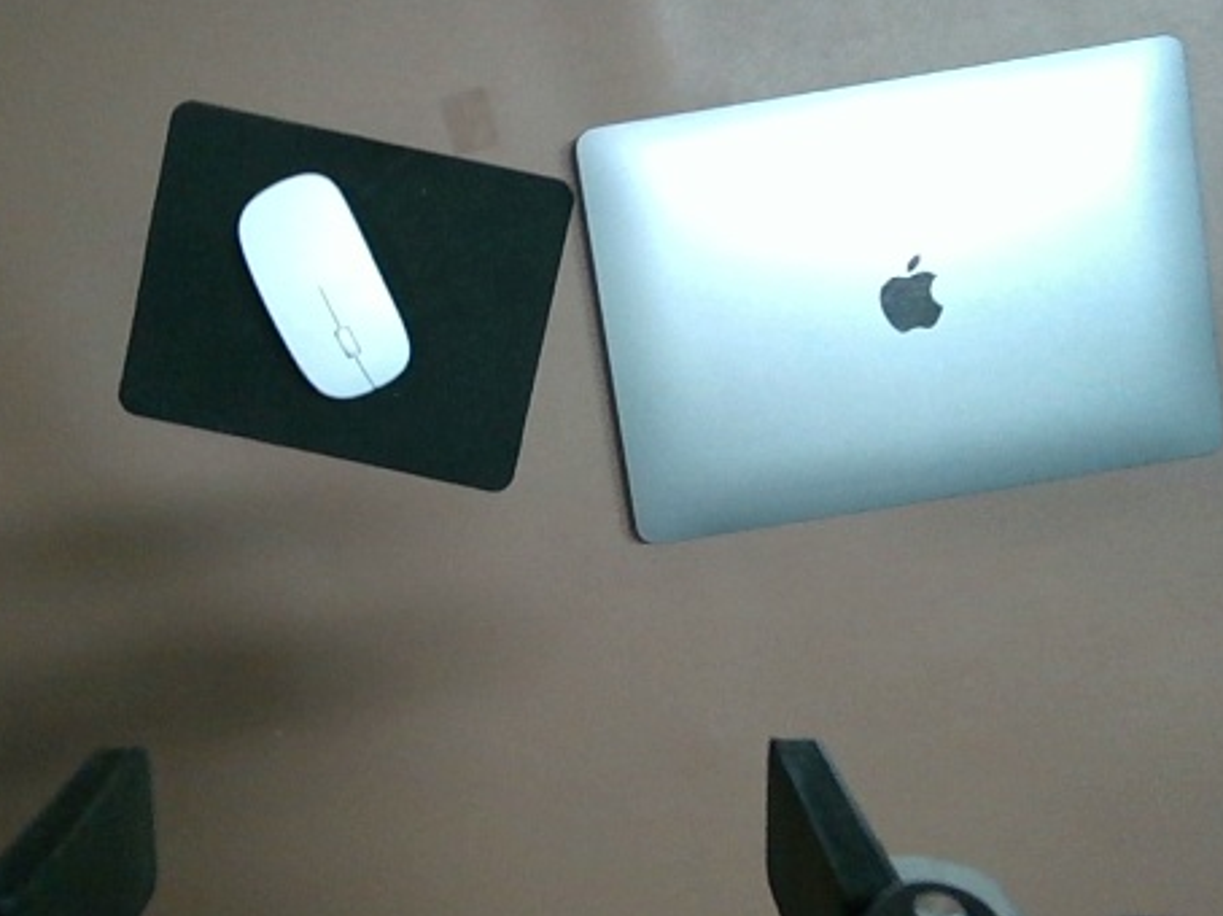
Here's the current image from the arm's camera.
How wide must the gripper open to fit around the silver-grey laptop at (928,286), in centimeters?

About 20.7 centimeters.

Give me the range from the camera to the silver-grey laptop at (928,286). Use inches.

20.4 inches from the camera.

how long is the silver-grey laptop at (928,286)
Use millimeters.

around 300 millimeters

